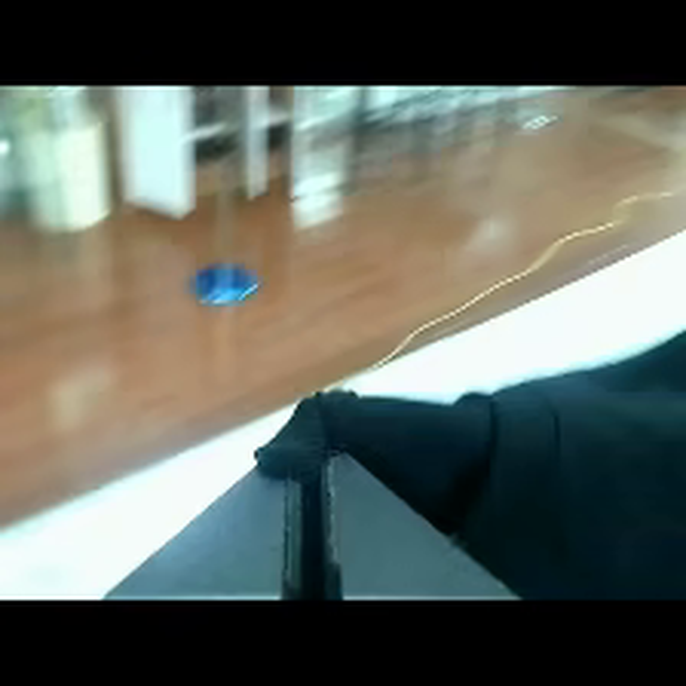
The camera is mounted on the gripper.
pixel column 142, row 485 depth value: 0.876 m.
